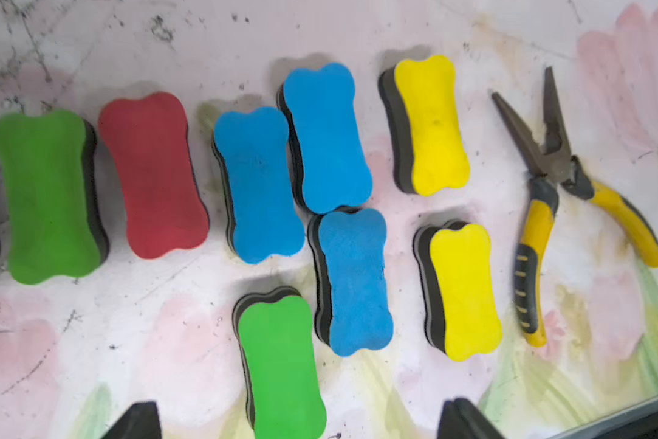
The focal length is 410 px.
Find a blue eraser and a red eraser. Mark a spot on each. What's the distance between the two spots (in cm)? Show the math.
Blue eraser: at (265, 228), depth ≈ 20.4 cm
Red eraser: at (143, 127), depth ≈ 19.0 cm
Offset across the image ≈ 7.1 cm
Depth offset = 20.4 - 19.0 = 1.4 cm
Total distance = sqrt(offset across the image^2 + depth offset^2) = sqrt(7.1^2 + 1.4^2) = 7.2 cm
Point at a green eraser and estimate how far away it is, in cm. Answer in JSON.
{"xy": [46, 147], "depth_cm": 17.9}
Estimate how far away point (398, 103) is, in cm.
22.6
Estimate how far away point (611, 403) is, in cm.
28.2
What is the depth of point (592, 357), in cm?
27.9
